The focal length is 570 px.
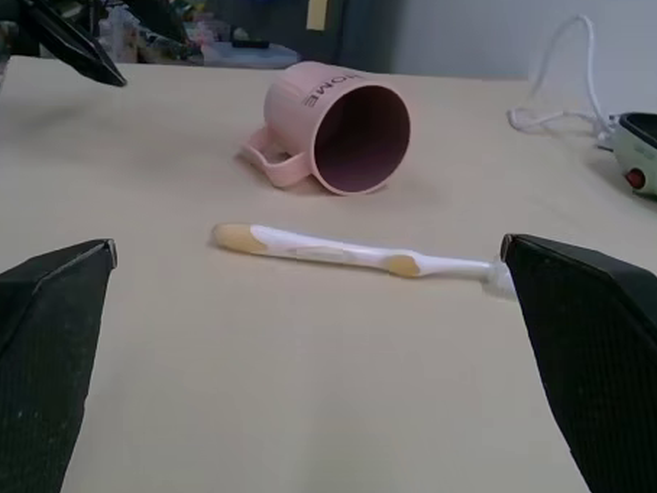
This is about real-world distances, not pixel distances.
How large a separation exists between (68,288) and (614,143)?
0.544m

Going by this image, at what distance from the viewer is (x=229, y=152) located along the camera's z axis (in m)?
0.465

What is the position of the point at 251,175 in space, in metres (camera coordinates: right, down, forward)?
(-0.058, -0.054, 0.426)

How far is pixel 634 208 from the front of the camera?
1.528 feet

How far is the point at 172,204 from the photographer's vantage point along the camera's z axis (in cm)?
36.6

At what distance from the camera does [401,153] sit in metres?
0.417

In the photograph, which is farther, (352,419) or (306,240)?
(306,240)

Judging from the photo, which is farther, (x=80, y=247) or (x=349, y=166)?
(x=349, y=166)

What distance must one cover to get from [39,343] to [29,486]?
0.017m

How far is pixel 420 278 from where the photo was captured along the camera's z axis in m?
0.323

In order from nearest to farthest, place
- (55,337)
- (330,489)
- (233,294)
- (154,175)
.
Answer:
(55,337), (330,489), (233,294), (154,175)

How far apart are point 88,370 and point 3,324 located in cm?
2.6

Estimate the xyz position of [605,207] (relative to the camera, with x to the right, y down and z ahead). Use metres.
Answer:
(0.217, -0.031, 0.461)

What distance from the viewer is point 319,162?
1.420ft

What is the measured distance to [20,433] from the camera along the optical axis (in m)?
0.064

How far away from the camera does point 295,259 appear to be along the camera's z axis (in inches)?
12.70

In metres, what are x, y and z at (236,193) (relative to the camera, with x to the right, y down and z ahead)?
(-0.064, -0.038, 0.395)

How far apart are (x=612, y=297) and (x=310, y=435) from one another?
0.514 ft

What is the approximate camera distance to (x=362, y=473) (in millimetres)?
201

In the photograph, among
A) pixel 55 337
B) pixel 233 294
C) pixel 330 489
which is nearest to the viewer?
pixel 55 337

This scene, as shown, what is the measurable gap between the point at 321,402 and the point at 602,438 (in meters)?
0.159

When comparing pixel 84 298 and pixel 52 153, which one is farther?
pixel 52 153

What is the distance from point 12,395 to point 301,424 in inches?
6.46
